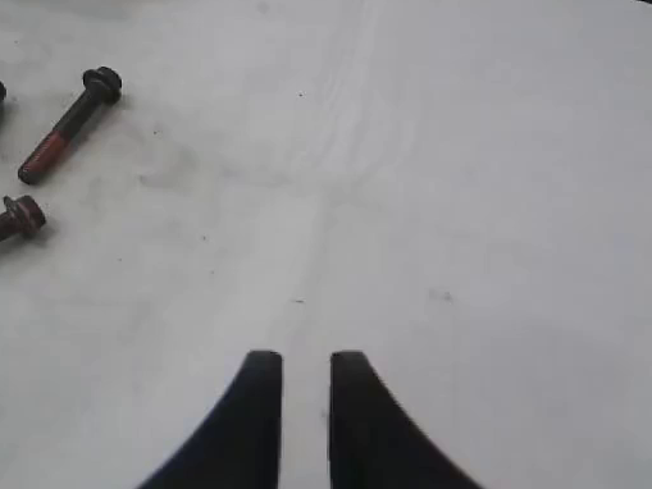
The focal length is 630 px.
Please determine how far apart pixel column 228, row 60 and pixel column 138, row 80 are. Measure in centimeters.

5.5

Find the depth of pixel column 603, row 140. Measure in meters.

0.388

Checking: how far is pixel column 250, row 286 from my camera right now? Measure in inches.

10.8

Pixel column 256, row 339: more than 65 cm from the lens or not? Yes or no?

no

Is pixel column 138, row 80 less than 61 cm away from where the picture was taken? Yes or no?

yes

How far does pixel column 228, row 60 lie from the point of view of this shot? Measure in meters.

0.364

